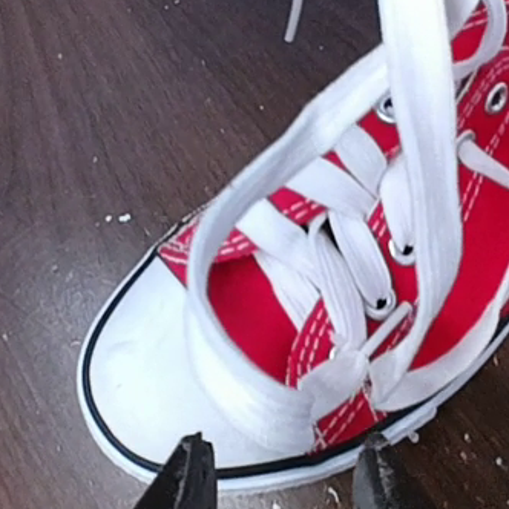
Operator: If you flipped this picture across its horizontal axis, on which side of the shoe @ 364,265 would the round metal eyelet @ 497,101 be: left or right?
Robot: right
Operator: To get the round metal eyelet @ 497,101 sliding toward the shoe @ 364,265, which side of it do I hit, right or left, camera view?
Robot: right
